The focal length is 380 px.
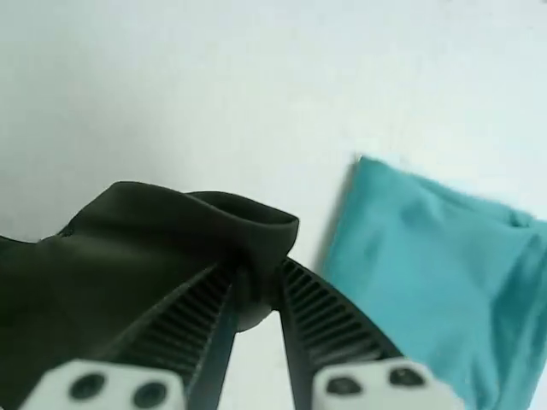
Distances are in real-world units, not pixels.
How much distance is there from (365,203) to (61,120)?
0.216 meters

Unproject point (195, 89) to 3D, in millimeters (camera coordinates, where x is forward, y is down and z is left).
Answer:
(275, -83, 62)

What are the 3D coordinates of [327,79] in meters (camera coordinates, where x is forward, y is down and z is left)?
(0.286, -0.094, -0.033)

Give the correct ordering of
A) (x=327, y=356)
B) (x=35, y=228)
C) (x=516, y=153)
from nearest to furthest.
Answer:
(x=327, y=356)
(x=35, y=228)
(x=516, y=153)

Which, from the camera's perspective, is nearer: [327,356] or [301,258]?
[327,356]

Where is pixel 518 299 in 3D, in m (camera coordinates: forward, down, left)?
(0.271, 0.066, -0.165)

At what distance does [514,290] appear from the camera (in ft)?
0.899

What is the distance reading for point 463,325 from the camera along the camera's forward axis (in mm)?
267

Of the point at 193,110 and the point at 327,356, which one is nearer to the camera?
the point at 327,356

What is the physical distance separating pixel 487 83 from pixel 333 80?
0.399 feet

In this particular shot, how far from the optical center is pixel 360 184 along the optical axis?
0.896 feet

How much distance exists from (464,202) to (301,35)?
0.168m

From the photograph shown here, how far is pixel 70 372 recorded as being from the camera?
73 millimetres

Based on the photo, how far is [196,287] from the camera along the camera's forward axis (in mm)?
109

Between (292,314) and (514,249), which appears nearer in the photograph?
(292,314)

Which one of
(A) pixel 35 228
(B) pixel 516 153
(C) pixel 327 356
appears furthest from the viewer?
(B) pixel 516 153

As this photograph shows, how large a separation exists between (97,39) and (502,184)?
31.5cm

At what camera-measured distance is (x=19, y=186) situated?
0.258 metres

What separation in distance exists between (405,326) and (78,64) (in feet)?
0.937

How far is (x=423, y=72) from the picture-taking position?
0.965 feet

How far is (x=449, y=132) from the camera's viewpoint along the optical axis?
0.295m

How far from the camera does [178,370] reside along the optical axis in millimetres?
80

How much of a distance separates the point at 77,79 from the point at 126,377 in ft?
0.831
